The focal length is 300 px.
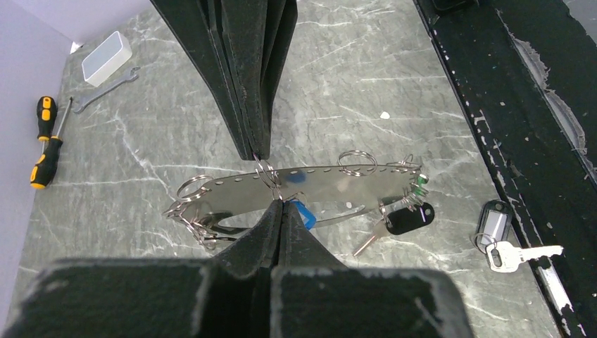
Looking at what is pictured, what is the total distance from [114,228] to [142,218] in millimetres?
56

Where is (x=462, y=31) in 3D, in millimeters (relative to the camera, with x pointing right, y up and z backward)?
(181, 153, -329)

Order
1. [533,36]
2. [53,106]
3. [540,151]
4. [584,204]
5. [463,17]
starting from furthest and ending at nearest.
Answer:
[53,106]
[463,17]
[533,36]
[540,151]
[584,204]

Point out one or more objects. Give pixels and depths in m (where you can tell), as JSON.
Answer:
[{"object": "black base rail", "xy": [493, 105], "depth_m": 0.293}, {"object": "green-headed key", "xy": [419, 183]}, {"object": "blue-headed key", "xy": [303, 213]}, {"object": "keyring", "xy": [358, 170]}, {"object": "grey-tagged key", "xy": [493, 227], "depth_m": 0.259}, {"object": "black-tagged key", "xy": [410, 219], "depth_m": 0.284}]

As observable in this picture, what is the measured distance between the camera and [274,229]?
0.103m

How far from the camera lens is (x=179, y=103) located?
483mm

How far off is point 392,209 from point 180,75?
0.405 metres

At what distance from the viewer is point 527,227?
252 millimetres

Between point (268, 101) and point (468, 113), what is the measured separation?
9.55 inches

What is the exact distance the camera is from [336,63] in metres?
0.386

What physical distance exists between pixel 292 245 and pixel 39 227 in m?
0.625

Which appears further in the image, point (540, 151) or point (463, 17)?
point (463, 17)

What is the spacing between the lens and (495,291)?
24.7 cm

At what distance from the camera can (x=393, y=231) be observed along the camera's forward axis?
29.0cm

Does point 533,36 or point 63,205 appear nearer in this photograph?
point 533,36

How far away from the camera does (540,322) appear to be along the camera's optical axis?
230mm

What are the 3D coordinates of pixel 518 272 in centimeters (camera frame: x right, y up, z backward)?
(18.0, -8.3, -24.5)

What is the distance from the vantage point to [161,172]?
0.446 metres
